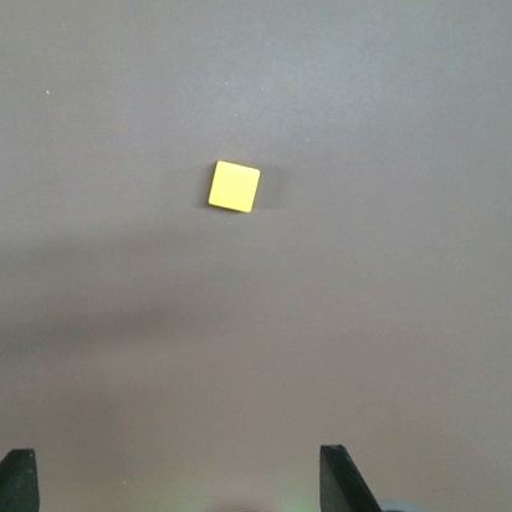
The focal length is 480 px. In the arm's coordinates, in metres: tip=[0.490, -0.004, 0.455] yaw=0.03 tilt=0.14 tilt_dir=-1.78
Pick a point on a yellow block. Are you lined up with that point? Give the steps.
Yellow block: pixel (234, 189)
Spot straight below the gripper: (210, 233)
Offset right in the picture: about 0.030 m
Offset up in the picture: about 0.058 m
Picture right, in the arm's axes = (cos(yaw), sin(yaw)) = (cos(0.03), sin(0.03)) = (1.000, 0.030)
Picture up, in the arm's axes = (-sin(yaw), cos(yaw)) = (-0.030, 1.000)
Move = offset right * picture right + offset up * picture up = 0.030 * (1.000, 0.030) + 0.058 * (-0.030, 1.000) = (0.028, 0.059) m
Target = tip + move = (0.490, -0.004) + (0.028, 0.059) = (0.518, 0.055) m
Distance to move = sqrt(0.028^2 + 0.059^2) = 0.065 m
Lined up (within 0.02 m)? 0.065 >= 0.02, so no
